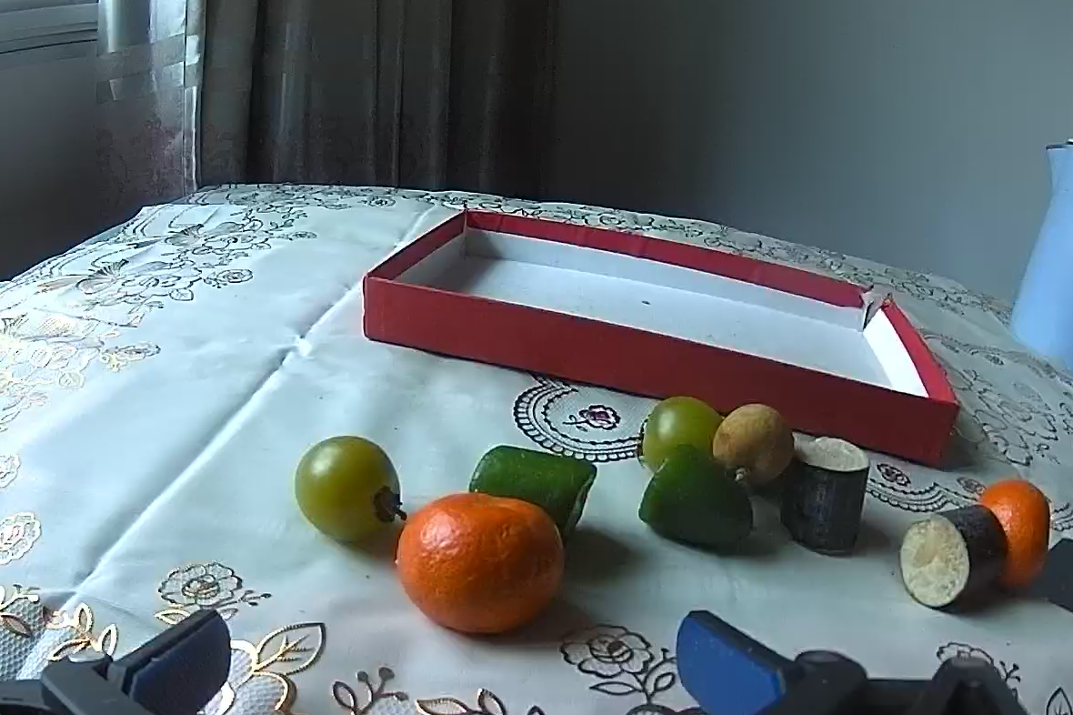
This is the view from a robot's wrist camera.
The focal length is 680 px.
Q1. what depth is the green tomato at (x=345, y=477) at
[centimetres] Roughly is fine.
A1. 20

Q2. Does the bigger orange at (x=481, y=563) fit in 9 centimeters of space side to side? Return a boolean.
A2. true

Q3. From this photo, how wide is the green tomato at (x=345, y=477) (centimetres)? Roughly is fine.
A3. 3

